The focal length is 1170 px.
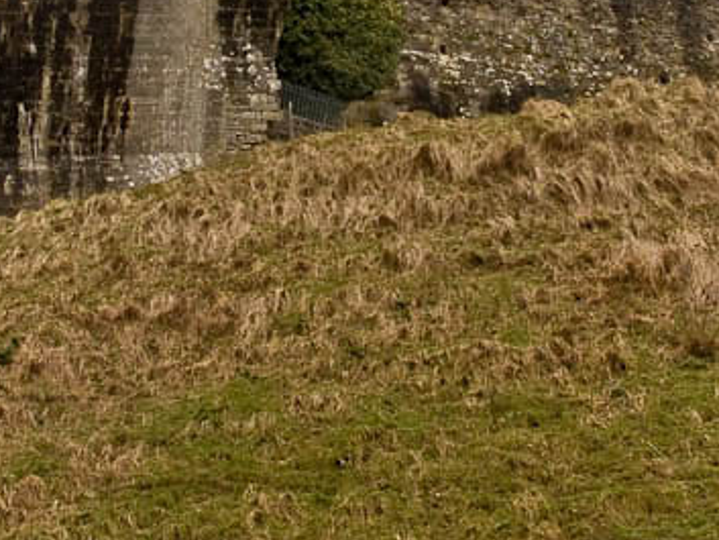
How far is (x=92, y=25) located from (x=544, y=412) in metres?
9.63

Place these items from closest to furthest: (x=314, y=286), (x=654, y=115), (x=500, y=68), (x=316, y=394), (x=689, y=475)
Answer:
1. (x=689, y=475)
2. (x=316, y=394)
3. (x=314, y=286)
4. (x=654, y=115)
5. (x=500, y=68)

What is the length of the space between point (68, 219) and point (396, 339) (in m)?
5.73

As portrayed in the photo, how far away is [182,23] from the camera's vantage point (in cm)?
1624

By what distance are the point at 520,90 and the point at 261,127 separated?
6218mm

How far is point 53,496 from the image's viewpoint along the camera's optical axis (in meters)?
8.83

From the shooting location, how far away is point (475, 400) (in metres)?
9.46

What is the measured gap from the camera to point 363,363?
10257mm

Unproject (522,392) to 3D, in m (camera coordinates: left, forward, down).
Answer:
(-1.32, 9.47, 0.98)

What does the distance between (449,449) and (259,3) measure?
9.71 metres

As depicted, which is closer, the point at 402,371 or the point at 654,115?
the point at 402,371

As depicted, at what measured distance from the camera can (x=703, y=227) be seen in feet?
40.4

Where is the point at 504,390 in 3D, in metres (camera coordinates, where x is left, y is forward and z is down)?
(-1.18, 9.53, 0.97)

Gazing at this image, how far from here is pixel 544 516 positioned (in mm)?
7865

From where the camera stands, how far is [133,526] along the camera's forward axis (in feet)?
27.3

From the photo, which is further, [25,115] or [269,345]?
[25,115]

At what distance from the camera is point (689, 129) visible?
1470cm

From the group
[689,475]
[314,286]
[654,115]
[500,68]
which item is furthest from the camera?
[500,68]

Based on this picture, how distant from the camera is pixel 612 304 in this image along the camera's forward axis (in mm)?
10749

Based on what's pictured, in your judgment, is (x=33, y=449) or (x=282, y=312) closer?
(x=33, y=449)

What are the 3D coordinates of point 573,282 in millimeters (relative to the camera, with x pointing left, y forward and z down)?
(-2054, 11166, 117)

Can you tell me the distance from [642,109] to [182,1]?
6.58m

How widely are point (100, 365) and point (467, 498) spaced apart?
414 centimetres
